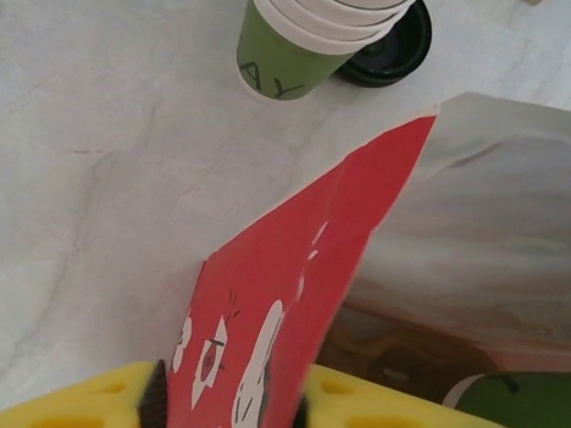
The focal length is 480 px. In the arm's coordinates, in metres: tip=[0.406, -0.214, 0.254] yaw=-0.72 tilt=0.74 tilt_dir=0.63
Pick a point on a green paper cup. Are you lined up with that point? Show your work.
Green paper cup: at (564, 412)
Going straight down, the gripper lands at: (152, 350)
Error right in the picture ~ 0.136 m
Error up in the picture ~ -0.017 m
Picture right, in the arm's axes = (cos(yaw), sin(yaw)) = (cos(-0.72), sin(-0.72)) = (0.752, -0.659)
Picture up, in the arm's axes = (-sin(yaw), cos(yaw)) = (0.659, 0.752)
Move = error right * picture right + error up * picture up = 0.136 * (0.752, -0.659) + (-0.017) * (0.659, 0.752) = (0.091, -0.102) m
Goal = tip + move = (0.406, -0.214) + (0.091, -0.102) = (0.497, -0.316) m
Length of the move = sqrt(0.091**2 + (-0.102)**2) = 0.137 m
Lined up (within 0.02 m)? 0.137 >= 0.02, so no
